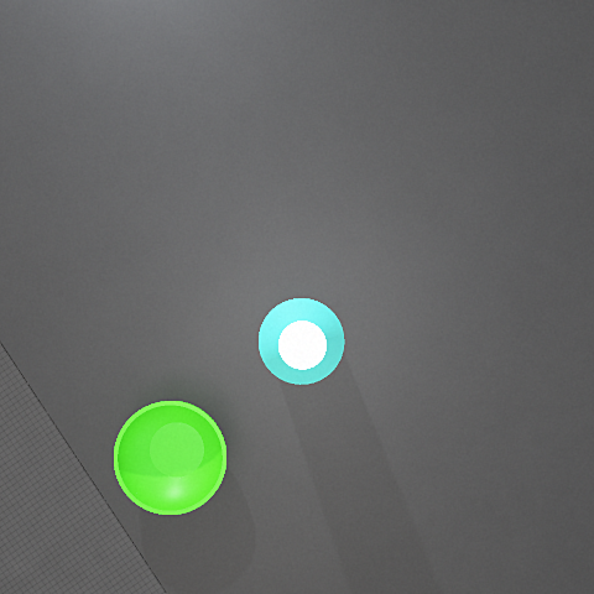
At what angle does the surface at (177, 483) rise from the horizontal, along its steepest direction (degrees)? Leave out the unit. 36
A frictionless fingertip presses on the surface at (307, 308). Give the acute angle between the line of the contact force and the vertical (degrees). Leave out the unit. 58
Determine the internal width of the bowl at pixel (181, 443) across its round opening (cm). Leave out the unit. 8.6
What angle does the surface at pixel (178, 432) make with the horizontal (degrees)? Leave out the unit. 0
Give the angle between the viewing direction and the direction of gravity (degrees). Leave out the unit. 2
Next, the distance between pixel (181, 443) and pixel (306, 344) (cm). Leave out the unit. 19.3
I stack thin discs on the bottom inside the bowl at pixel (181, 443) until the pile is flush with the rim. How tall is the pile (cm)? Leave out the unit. 2.5
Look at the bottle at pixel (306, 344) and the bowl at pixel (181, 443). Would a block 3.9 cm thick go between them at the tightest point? yes
